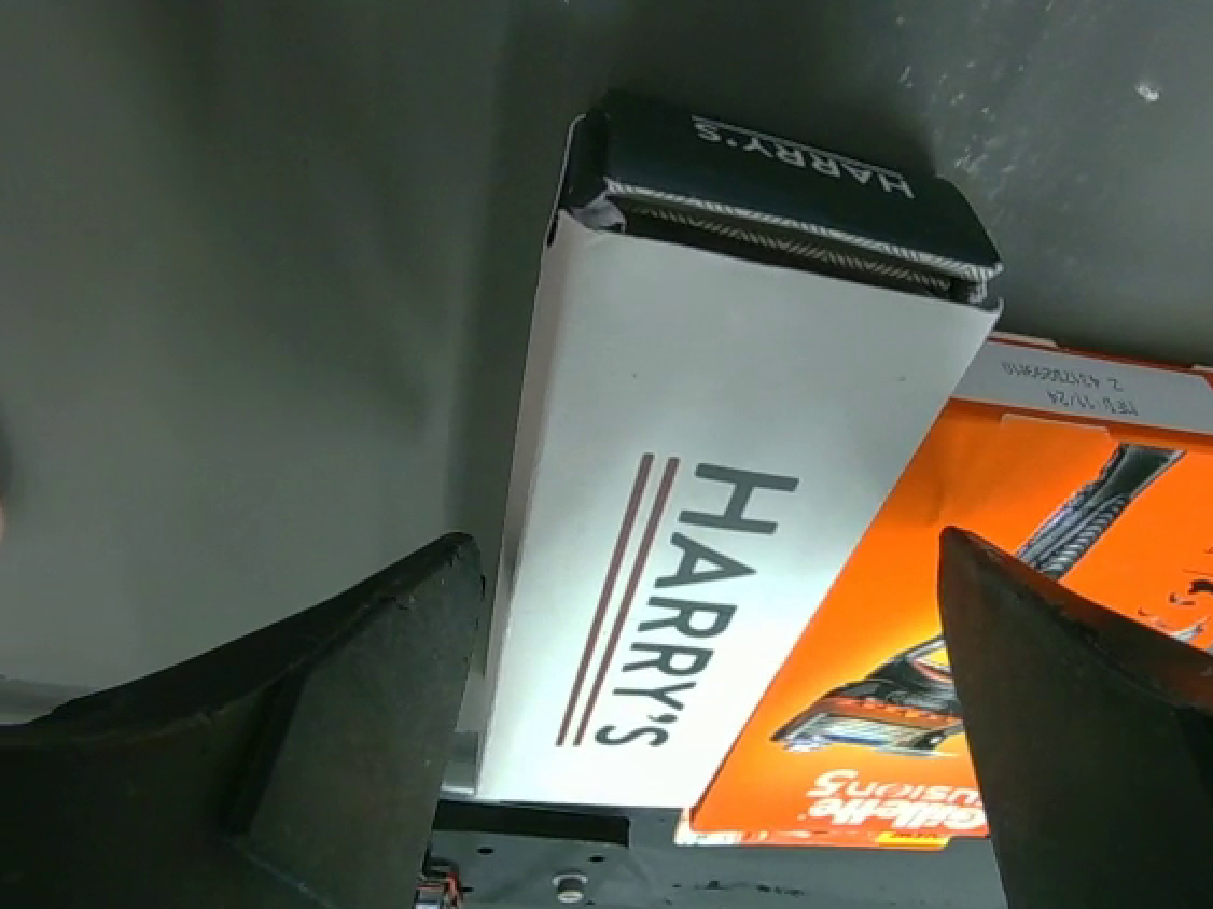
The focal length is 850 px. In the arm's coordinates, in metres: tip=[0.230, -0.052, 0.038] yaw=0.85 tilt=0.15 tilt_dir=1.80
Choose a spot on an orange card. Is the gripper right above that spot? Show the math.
Orange card: pixel (1164, 548)
Where the gripper would land: (706, 551)
Gap right in the picture ≈ 0.091 m
Gap up in the picture ≈ -0.014 m
Picture right, in the arm's axes = (cos(yaw), sin(yaw)) = (cos(0.85), sin(0.85)) = (0.660, 0.751)
Picture up, in the arm's axes = (-sin(yaw), cos(yaw)) = (-0.751, 0.660)
Move = gap right × picture right + gap up × picture up = 0.091 × (0.660, 0.751) + (-0.014) × (-0.751, 0.660) = (0.071, 0.059) m
Target = tip + move = (0.230, -0.052) + (0.071, 0.059) = (0.301, 0.007) m
Distance to move = √(0.071² + 0.059²) = 0.092 m
Lined up (within 0.02 m)? 0.092 ≥ 0.02, so no
